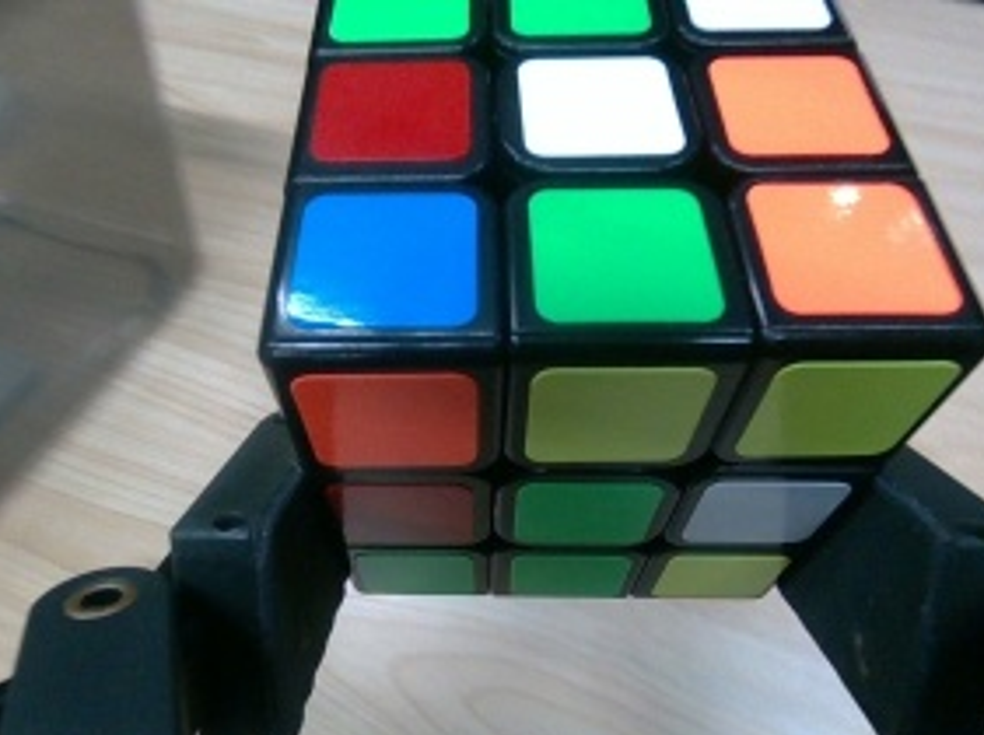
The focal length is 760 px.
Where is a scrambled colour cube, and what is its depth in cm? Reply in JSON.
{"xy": [611, 278], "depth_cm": 6.2}
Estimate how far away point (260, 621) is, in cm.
7.0
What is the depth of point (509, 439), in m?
0.069
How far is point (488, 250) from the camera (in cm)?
6.4
